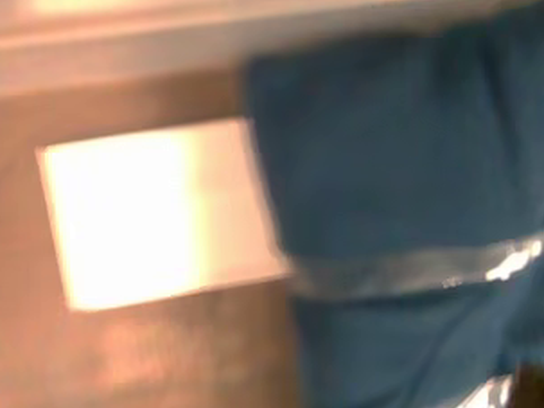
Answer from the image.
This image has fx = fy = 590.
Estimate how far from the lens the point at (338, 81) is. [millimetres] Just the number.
193
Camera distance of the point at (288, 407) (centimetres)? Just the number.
27.4
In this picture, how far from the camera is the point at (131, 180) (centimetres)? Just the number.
24.8
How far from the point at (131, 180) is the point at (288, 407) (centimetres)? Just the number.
12.7
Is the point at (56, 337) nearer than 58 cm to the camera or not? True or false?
True
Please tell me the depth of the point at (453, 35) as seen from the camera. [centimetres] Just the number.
18.4
